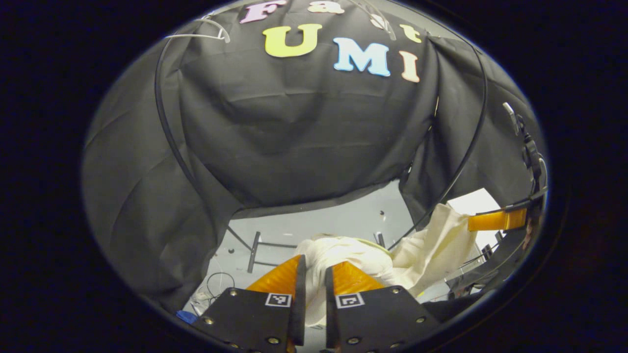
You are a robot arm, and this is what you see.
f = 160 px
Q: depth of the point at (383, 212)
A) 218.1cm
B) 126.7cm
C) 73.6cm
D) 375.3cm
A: B
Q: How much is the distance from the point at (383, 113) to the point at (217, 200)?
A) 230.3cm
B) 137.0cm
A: B
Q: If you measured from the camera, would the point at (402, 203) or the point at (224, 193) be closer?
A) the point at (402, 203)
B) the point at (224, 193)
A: B
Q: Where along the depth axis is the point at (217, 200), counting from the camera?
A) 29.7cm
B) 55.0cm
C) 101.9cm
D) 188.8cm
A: C
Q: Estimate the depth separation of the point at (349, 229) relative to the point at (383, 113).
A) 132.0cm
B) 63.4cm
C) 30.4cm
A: C
